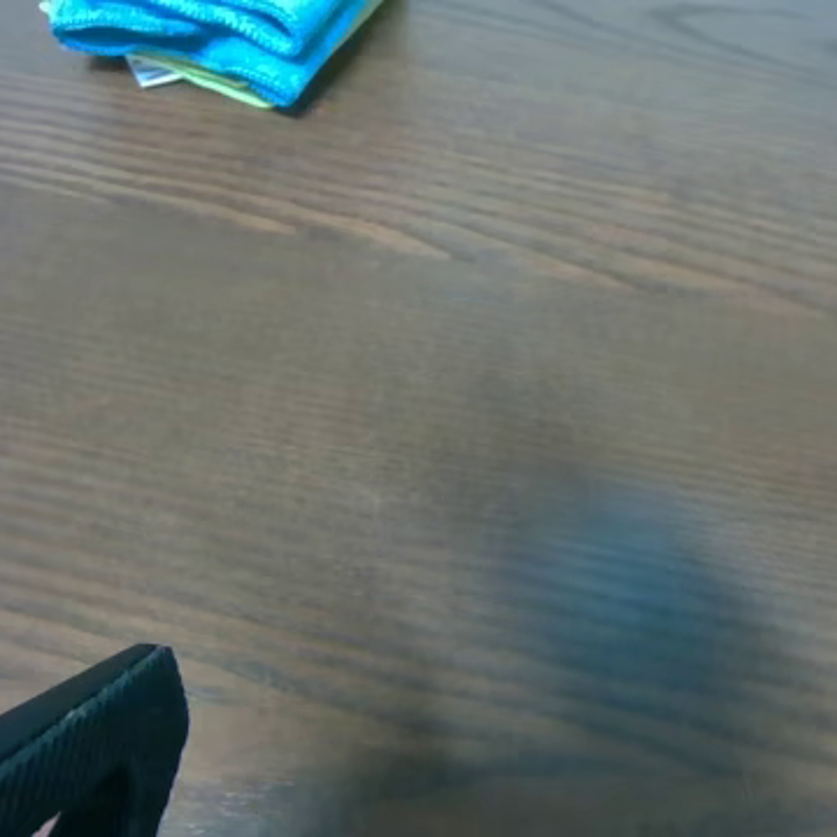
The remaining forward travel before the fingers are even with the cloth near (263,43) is 0.291 metres.
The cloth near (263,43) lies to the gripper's left.
